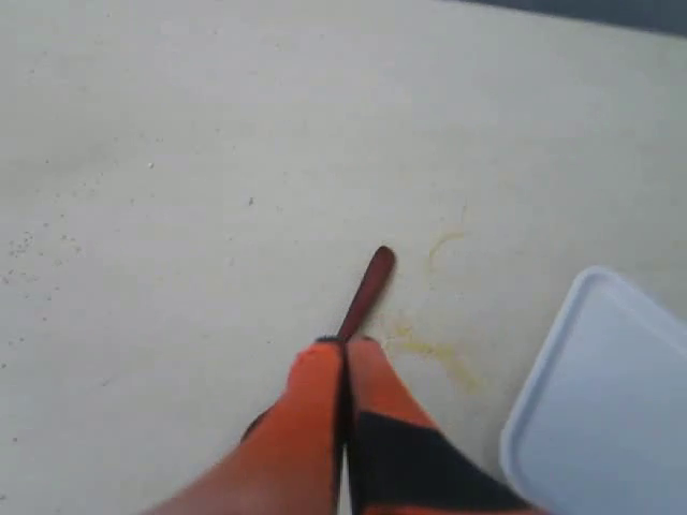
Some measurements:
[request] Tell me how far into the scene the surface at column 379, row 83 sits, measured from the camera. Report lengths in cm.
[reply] Around 44.0 centimetres
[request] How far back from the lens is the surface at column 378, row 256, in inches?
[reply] Around 14.0 inches
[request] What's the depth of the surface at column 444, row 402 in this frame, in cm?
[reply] Around 33.1 centimetres
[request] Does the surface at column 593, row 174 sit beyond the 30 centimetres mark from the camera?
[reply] Yep
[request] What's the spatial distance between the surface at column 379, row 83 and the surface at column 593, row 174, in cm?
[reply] Around 20.6 centimetres
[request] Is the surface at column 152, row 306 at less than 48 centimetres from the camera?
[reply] Yep
